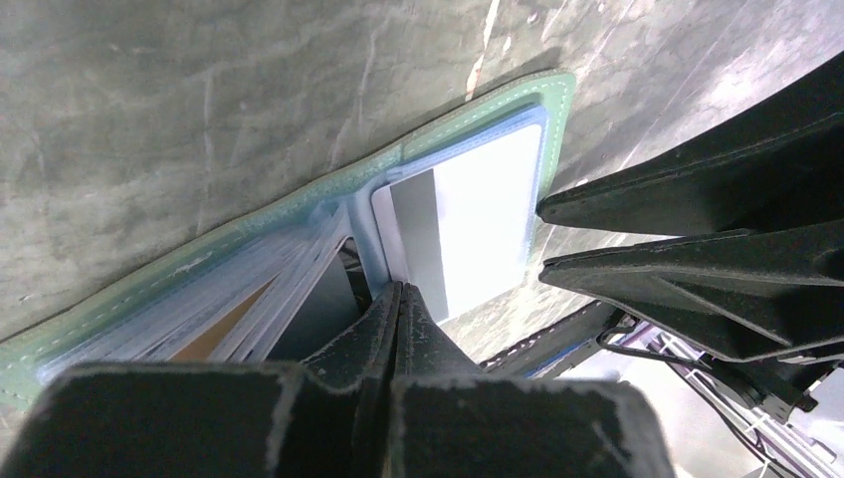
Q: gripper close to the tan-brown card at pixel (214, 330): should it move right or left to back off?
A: right
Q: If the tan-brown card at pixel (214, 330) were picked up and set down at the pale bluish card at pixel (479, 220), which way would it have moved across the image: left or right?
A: right
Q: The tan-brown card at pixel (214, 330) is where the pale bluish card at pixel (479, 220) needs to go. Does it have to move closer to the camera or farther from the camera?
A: closer
